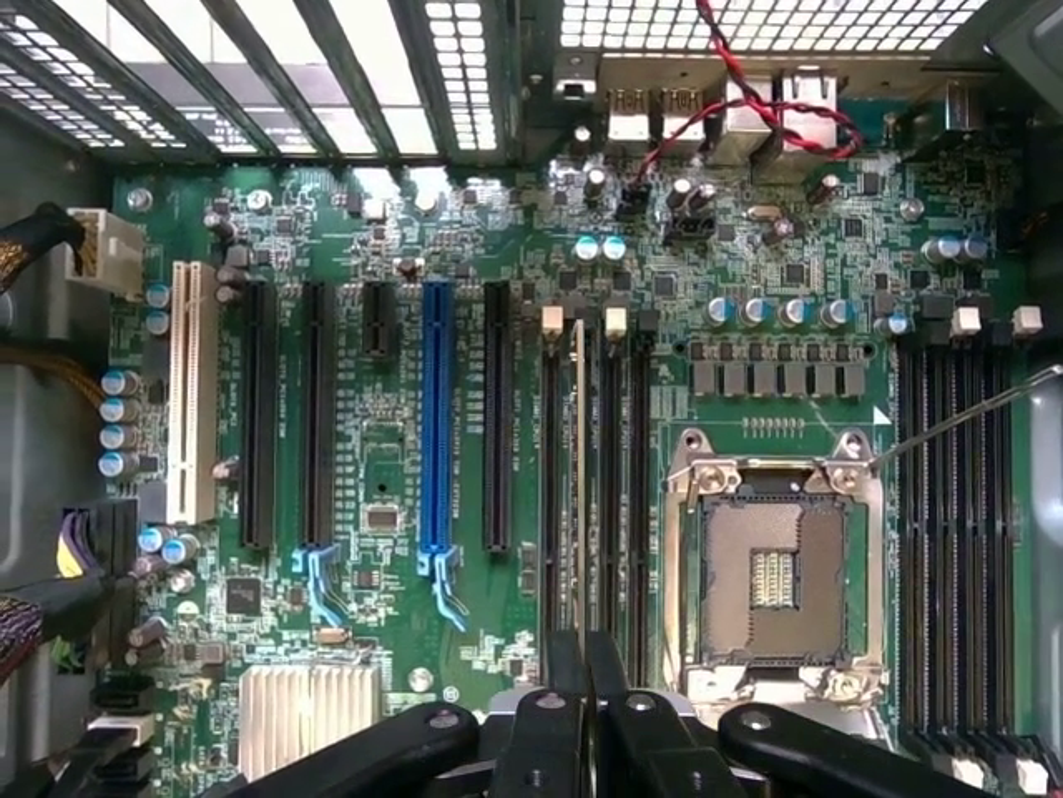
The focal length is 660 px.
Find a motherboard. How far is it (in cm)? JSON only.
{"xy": [437, 419], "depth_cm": 21.9}
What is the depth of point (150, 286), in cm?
22.0
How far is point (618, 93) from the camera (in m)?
0.21
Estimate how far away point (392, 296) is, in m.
0.23
